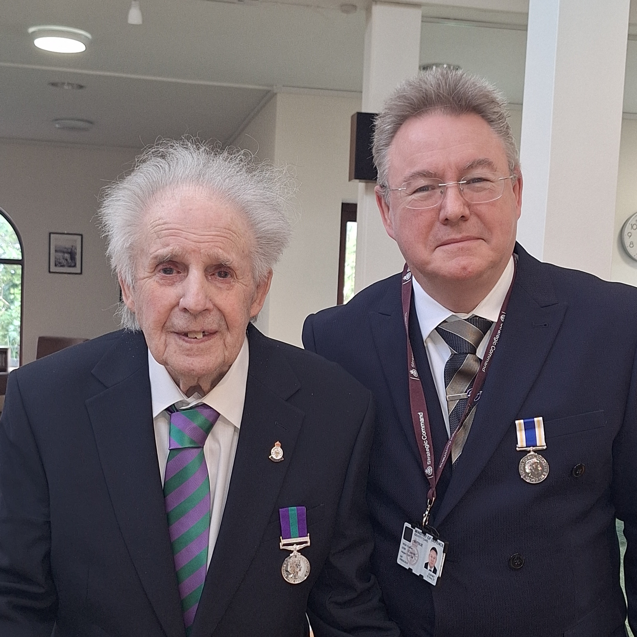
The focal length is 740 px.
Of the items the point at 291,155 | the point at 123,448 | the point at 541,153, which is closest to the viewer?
the point at 123,448

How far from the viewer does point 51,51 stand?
549 centimetres

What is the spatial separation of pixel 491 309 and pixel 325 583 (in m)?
0.74

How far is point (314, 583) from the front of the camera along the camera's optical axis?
5.48 feet

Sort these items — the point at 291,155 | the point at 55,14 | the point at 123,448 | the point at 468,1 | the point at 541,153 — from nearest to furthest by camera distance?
the point at 123,448 → the point at 541,153 → the point at 468,1 → the point at 55,14 → the point at 291,155

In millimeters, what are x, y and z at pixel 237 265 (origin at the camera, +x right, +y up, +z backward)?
(-170, 111, -1561)

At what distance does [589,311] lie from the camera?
5.59 feet

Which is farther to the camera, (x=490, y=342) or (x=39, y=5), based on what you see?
(x=39, y=5)

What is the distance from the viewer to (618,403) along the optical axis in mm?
1620

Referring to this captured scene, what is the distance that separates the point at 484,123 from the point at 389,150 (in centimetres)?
23

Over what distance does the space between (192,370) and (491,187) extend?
778 mm

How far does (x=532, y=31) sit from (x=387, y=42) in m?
1.00

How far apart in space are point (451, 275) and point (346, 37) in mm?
3865

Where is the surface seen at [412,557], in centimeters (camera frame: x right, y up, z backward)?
(21, -53, -165)

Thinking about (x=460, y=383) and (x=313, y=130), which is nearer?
(x=460, y=383)

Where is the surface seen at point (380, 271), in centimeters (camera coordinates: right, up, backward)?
(34, 26, -407)

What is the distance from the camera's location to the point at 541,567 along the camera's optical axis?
1594 mm

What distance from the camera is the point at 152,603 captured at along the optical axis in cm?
147

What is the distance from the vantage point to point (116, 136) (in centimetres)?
878

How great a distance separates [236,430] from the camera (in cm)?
167

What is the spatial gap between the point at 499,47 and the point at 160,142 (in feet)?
13.2

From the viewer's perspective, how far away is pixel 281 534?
1.58m

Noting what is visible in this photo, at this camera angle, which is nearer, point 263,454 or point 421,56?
point 263,454
